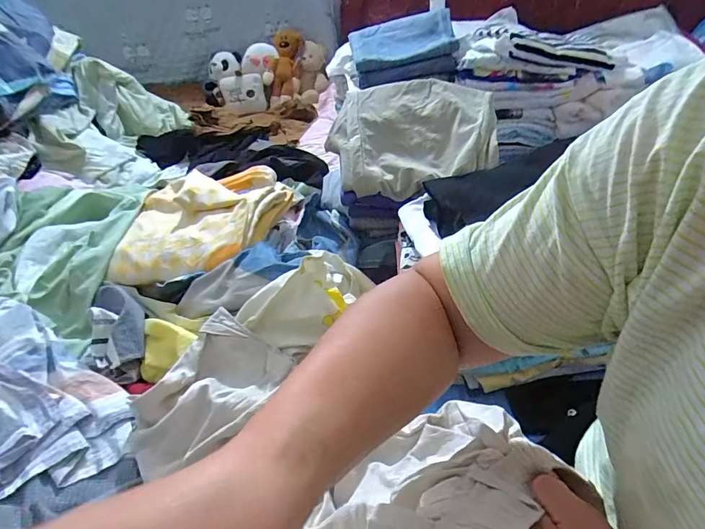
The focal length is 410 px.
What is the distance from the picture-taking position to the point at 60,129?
3.874ft

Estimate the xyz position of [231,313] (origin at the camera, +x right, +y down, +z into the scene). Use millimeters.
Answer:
(-165, 66, 558)

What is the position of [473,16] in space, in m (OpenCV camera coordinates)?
(0.455, -0.930, 1.542)

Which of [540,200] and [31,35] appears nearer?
[540,200]

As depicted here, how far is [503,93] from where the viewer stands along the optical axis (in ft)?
3.334

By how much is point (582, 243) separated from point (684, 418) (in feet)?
0.292

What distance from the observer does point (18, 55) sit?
1.139m

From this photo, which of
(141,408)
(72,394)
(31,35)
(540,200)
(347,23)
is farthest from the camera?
(347,23)

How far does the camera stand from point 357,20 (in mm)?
1812

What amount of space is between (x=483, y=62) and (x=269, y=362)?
0.847 m

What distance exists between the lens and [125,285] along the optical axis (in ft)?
2.178

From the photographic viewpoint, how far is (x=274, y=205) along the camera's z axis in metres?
0.733

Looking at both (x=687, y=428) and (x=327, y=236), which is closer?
(x=687, y=428)

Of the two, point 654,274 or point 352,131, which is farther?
point 352,131

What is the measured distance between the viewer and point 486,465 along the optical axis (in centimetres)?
29.8

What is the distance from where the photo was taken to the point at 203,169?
107.3 centimetres

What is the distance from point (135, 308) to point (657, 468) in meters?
0.646

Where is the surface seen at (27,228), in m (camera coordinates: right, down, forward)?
(-0.732, -0.082, 0.926)

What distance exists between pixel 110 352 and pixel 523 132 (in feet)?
3.401

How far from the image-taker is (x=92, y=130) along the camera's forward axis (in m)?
1.270

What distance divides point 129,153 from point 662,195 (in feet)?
4.471

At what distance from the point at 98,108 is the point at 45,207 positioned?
0.516 metres

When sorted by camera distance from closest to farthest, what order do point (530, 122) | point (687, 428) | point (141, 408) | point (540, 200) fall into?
point (687, 428), point (540, 200), point (141, 408), point (530, 122)
